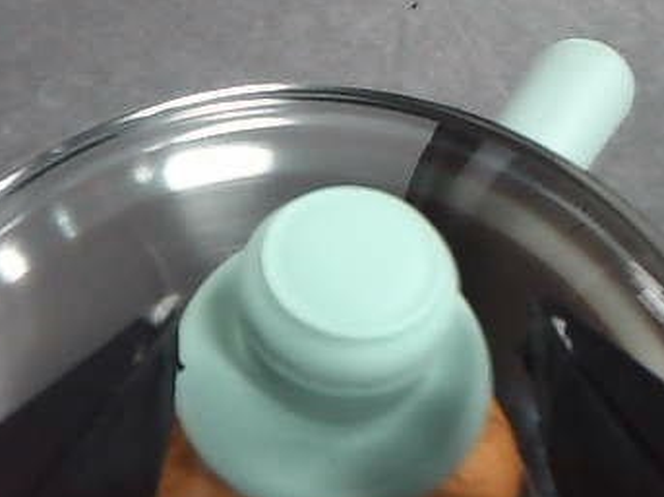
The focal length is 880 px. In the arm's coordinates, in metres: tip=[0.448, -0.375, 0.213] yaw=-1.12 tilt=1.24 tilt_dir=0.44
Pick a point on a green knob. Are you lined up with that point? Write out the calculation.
Green knob: pixel (332, 333)
Where the gripper would land if lowered vertically: (362, 330)
Gap right in the picture ≈ -0.004 m
Gap up in the picture ≈ -0.005 m
Picture right, in the arm's axes = (cos(yaw), sin(yaw)) = (cos(-1.12), sin(-1.12)) = (0.436, -0.900)
Picture up, in the arm's axes = (-sin(yaw), cos(yaw)) = (0.900, 0.436)
Move = gap right × picture right + gap up × picture up = -0.004 × (0.436, -0.900) + (-0.005) × (0.900, 0.436) = (-0.006, 0.001) m
New position = tip + move = (0.448, -0.375) + (-0.006, 0.001) = (0.442, -0.374) m
Distance to move = √((-0.006)² + 0.001²) = 0.006 m
Lined up (within 0.02 m)? 0.006 < 0.02, so yes
